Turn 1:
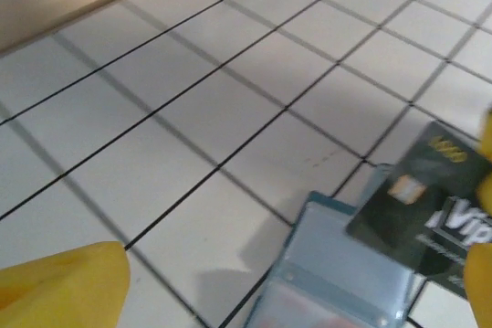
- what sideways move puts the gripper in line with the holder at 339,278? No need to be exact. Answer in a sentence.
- The lateral move that lines the hand up with the holder at 339,278 is 35 mm to the right.
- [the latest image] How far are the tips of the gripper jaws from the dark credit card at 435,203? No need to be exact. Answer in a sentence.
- The dark credit card at 435,203 is located 70 mm from the end effector's fingertips.
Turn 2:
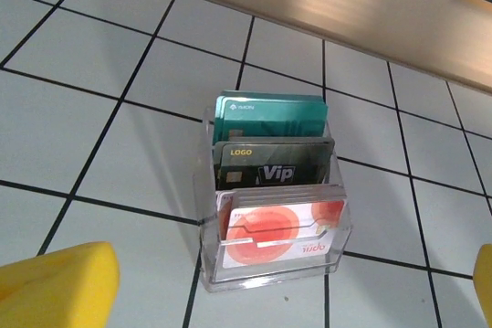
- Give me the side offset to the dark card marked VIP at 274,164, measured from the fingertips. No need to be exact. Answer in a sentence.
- The TCP must translate sideways to align with the dark card marked VIP at 274,164, by 14 mm to the left.
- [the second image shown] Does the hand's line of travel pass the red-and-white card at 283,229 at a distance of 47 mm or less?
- No
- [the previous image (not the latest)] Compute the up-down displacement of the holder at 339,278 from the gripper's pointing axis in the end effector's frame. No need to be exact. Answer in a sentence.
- For the arm to point straight at the holder at 339,278, its up/down shift in the gripper's own frame is 152 mm down.
